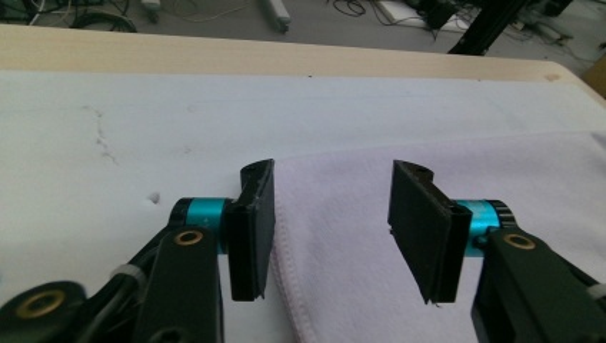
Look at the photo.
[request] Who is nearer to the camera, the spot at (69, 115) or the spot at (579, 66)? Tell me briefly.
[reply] Going with the spot at (69, 115).
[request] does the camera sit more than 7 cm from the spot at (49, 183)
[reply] yes
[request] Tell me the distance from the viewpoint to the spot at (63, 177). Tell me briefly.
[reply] 14.1 cm.
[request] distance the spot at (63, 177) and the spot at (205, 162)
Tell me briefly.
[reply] Estimated: 6.3 cm.
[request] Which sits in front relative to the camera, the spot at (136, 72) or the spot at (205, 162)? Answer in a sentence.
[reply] The spot at (205, 162) is the nearer one.
